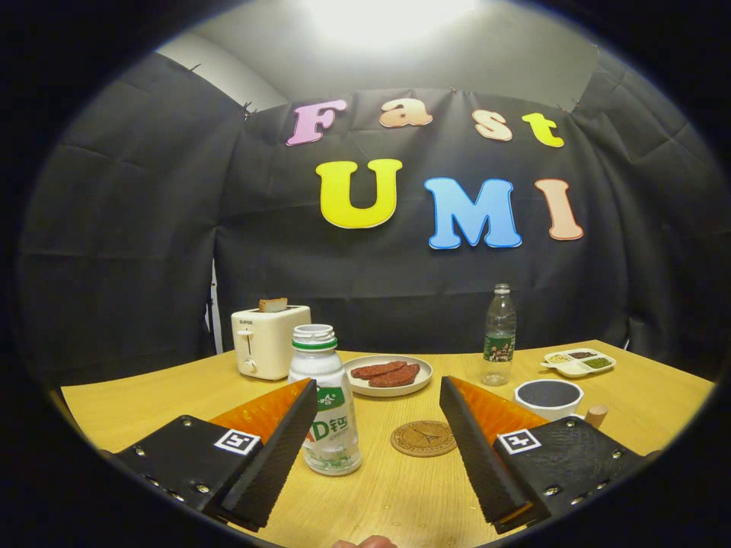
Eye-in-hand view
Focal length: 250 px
(1) Does the round coaster near 423,439 sit beyond the 11 centimeters mark from the camera? Reply YES or NO.
Solution: YES
(2) Tell me by how much the point at 541,224 is farther from the camera than the divided dish near 579,361. Roughly is fine.
Solution: 43 centimeters
(3) How far off is the toaster near 268,341 from whoever took this picture? Roughly is fine.
Solution: 46 centimeters
(4) What's the straight distance from the round coaster near 423,439 over to the point at 356,462? Roughly is fine.
Solution: 10 centimeters
(5) What is the direct line distance between the divided dish near 579,361 and the cup near 548,399? Roughly is fine.
Solution: 35 centimeters
(6) The cup near 548,399 closer than 7 centimeters to the lens? Reply YES or NO.
Solution: NO
